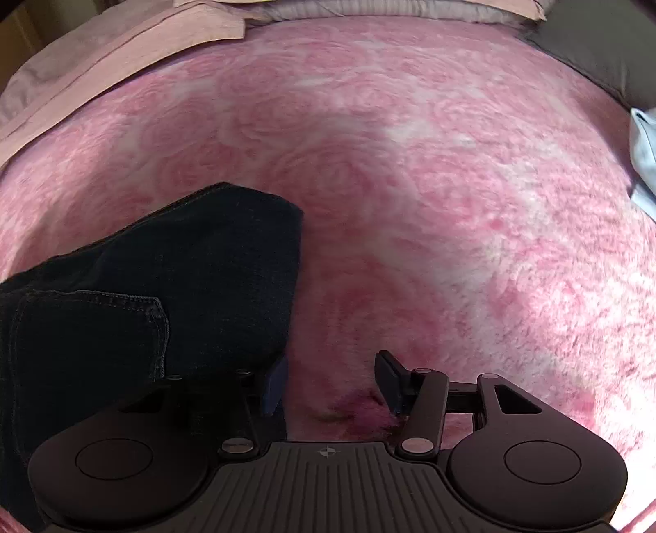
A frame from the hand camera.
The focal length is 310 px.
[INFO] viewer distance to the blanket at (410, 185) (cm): 22.5
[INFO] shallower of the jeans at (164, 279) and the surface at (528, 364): jeans at (164, 279)
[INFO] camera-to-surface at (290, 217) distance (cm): 15.9
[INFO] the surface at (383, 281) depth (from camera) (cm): 18.6
